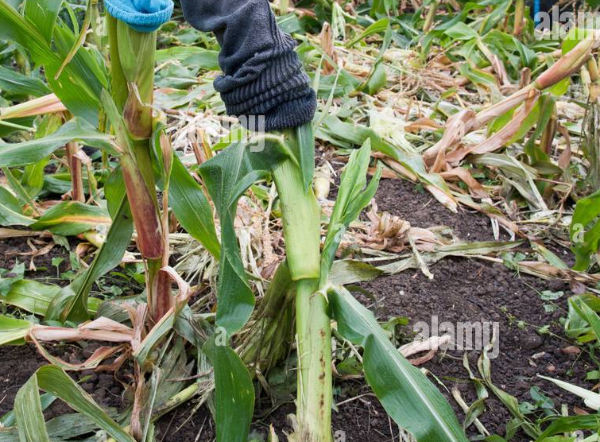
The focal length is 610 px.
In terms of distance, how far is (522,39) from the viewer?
2.68 meters

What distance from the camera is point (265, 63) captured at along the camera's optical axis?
88 cm

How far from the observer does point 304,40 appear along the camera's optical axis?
2664 mm

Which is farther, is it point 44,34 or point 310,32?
point 310,32

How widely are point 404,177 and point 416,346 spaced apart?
0.78m

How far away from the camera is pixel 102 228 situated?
152 cm

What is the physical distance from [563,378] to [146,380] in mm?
786

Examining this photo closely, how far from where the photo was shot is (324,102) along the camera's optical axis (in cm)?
222

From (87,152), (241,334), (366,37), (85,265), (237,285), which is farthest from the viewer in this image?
(366,37)

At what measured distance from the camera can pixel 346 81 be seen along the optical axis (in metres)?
2.34

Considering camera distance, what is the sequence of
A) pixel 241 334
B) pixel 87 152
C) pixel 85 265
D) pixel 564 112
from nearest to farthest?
pixel 241 334
pixel 85 265
pixel 87 152
pixel 564 112

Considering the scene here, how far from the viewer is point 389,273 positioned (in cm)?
148

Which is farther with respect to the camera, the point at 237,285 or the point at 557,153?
the point at 557,153

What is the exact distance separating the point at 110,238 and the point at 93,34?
745 mm

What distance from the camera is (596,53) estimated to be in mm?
2016

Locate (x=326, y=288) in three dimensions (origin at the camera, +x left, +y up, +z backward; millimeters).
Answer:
(-36, -97, -919)

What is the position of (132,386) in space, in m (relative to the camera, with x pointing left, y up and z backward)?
(0.31, -0.30, -1.12)

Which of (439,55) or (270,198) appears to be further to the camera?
(439,55)

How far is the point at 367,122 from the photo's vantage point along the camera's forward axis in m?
2.26

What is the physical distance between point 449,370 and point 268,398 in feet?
1.21

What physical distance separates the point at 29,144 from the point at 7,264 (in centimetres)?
58

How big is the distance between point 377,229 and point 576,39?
81 cm

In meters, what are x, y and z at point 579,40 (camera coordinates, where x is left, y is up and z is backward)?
(-0.78, 0.51, -1.80)
